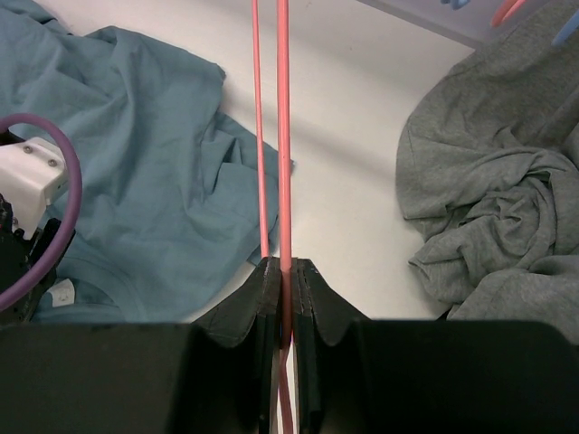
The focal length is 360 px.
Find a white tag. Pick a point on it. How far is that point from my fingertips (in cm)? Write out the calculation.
Where the fingertips would meet: pixel (286, 265), depth ≈ 14.9 cm
White tag: pixel (63, 291), depth ≈ 39.2 cm
Ahead = object depth − fingertip depth = 39.2 − 14.9 = 24.3 cm
Right of the fingertips ≈ -24.7 cm
Down from the fingertips ≈ 6.4 cm
Straight-line distance = √(ahead² + right² + down²) = √(24.3² + (-24.7)² + 6.4²) = 35.2 cm
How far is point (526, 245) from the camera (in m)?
0.35
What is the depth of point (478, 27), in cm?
52.9
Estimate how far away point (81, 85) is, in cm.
42.8
